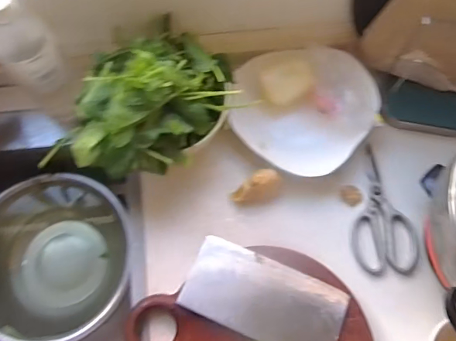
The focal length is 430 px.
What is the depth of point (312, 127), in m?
0.68
